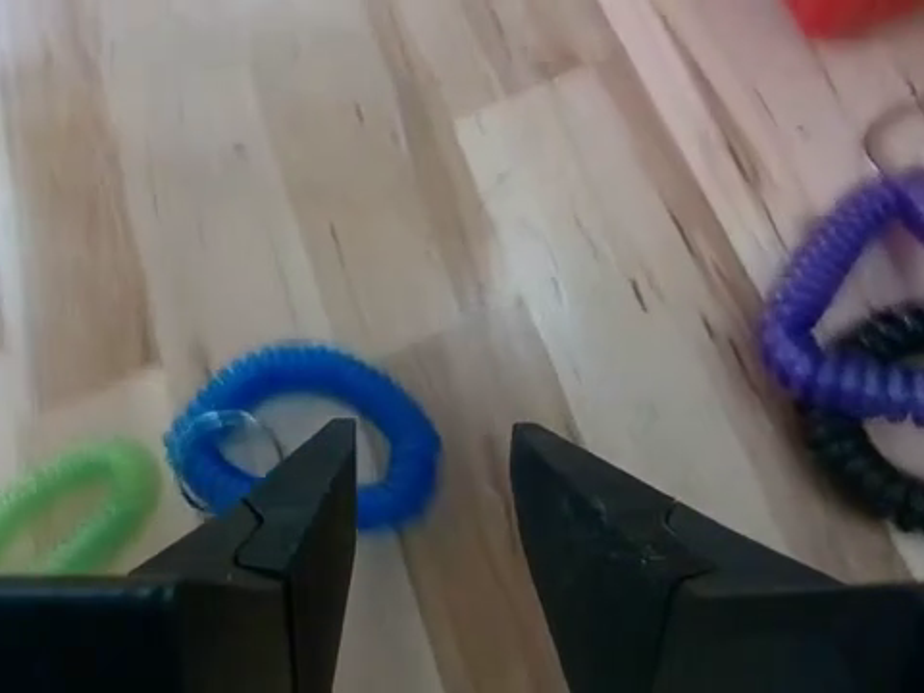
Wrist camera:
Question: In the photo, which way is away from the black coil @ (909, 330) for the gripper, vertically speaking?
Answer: Down

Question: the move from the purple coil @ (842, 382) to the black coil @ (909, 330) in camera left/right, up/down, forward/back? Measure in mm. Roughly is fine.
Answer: 19 mm right, then 9 mm up, then 8 mm forward

